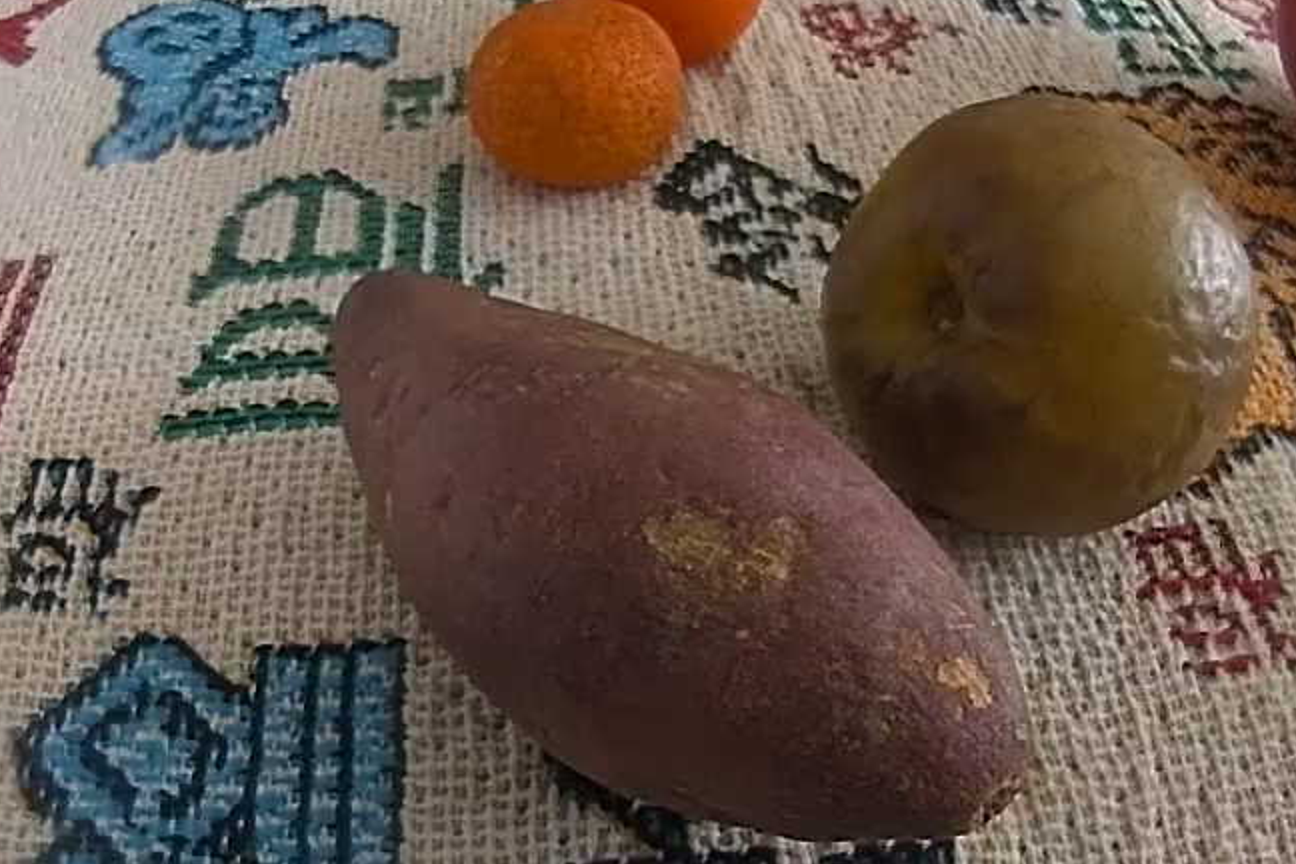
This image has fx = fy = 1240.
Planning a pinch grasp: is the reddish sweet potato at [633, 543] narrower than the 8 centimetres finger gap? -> yep
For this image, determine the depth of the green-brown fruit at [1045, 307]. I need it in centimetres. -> 11.4
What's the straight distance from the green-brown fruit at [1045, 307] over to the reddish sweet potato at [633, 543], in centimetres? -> 4.8
